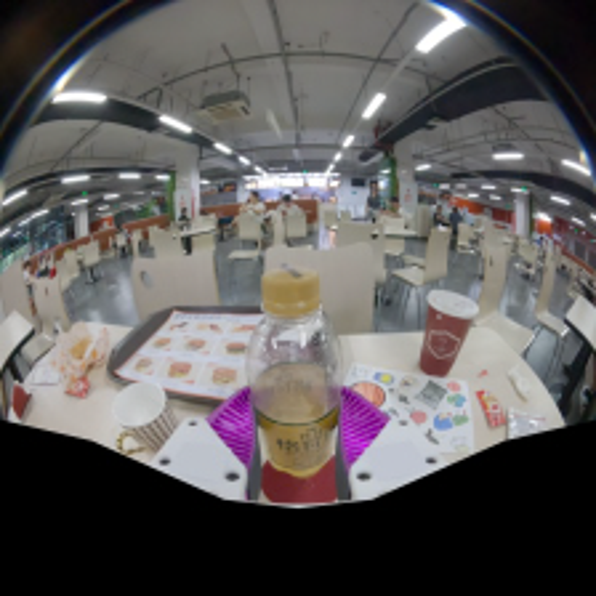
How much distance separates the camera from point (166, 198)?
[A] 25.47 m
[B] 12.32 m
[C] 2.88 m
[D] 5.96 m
[D] 5.96 m
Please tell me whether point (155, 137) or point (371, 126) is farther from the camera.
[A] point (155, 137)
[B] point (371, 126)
[B] point (371, 126)
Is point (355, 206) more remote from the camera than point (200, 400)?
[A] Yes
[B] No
[A] Yes
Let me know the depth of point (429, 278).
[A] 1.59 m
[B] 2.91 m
[A] 1.59 m
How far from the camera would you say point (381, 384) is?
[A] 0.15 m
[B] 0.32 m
[B] 0.32 m
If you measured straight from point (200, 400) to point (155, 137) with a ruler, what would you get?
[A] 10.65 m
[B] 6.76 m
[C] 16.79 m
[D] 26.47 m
[B] 6.76 m
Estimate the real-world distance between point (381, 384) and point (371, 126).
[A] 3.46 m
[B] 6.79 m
[B] 6.79 m
